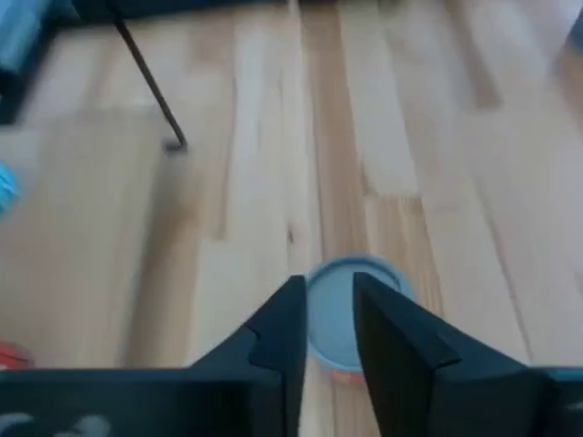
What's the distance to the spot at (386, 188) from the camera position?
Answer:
About 12.1 inches
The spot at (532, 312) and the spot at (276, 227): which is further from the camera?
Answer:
The spot at (276, 227)
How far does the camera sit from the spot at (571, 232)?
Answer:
About 10.5 inches
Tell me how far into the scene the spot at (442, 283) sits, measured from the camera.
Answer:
About 10.3 inches
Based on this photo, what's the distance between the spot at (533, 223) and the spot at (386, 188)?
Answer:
About 4.1 inches
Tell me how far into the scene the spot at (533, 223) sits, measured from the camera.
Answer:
About 10.8 inches
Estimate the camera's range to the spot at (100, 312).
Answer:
About 9.5 inches
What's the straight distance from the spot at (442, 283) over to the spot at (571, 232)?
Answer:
About 3.8 inches
